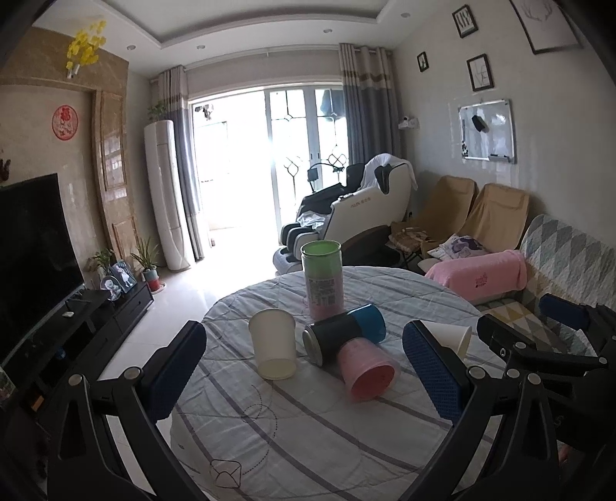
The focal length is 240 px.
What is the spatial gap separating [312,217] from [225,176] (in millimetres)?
1574

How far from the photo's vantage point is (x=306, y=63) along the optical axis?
2.187 meters

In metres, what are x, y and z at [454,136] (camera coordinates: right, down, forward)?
(1.314, -1.019, 1.559)

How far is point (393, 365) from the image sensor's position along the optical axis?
247mm

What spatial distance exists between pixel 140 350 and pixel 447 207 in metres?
2.644

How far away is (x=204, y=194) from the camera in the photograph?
120.78 inches

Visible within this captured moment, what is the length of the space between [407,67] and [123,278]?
3.560 metres

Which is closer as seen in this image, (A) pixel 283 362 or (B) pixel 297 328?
(A) pixel 283 362

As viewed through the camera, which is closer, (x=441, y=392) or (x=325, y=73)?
(x=441, y=392)

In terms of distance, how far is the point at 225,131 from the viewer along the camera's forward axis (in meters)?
2.811

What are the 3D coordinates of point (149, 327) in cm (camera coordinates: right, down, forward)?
(-119.0, 57.0, 150.6)

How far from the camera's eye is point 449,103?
4.822 ft

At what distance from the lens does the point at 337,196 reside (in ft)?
7.550

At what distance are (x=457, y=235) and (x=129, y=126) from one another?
323.3 cm

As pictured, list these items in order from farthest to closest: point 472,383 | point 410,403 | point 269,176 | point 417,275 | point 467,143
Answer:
point 269,176, point 467,143, point 417,275, point 410,403, point 472,383

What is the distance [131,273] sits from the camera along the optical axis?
1709mm

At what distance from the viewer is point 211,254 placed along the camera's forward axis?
290.8cm

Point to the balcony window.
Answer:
(270, 170)
